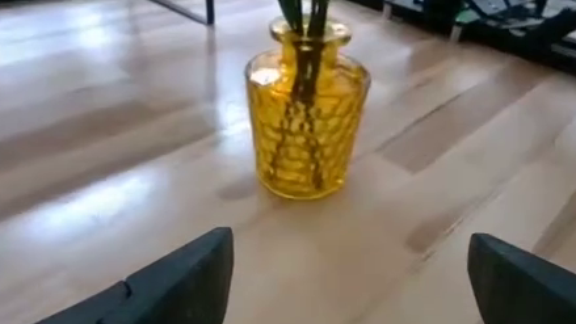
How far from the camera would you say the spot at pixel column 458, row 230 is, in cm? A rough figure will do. 26 centimeters
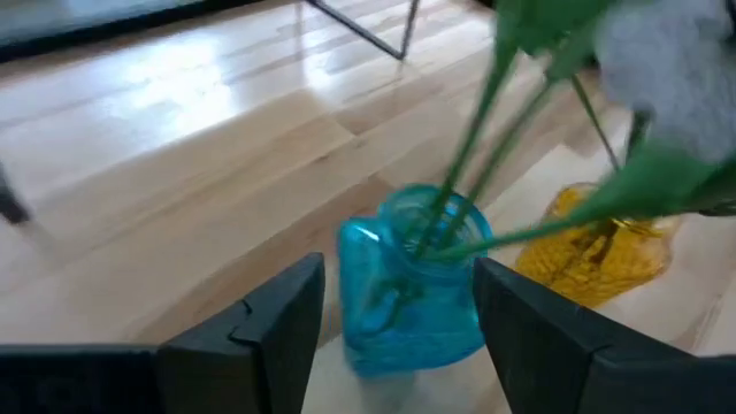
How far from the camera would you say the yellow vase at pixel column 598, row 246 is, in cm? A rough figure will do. 23 centimeters
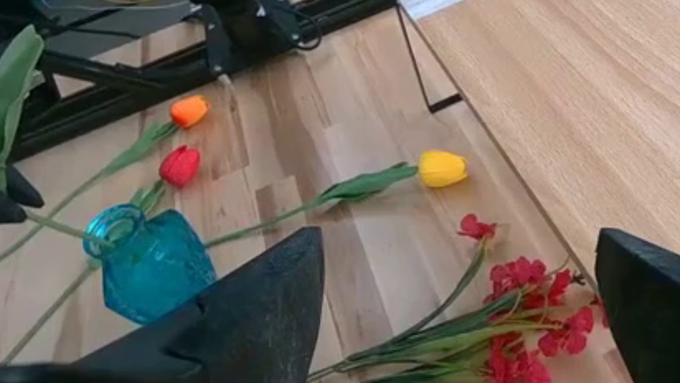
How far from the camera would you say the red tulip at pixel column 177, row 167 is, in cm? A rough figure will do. 61 centimeters
